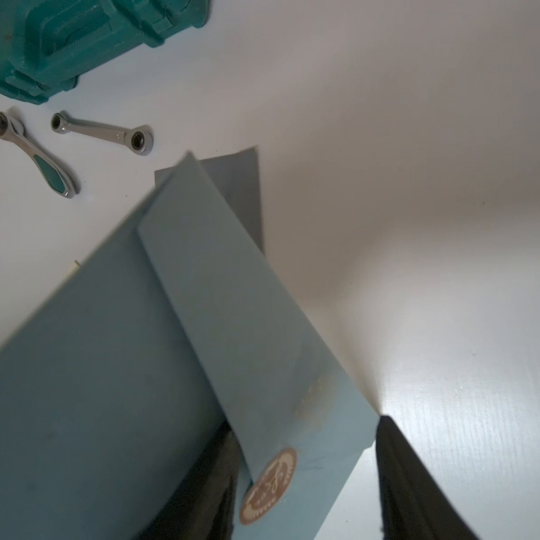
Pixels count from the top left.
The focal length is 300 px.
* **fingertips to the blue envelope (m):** 0.06
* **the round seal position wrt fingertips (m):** left by 0.01 / down by 0.04 / forward by 0.01
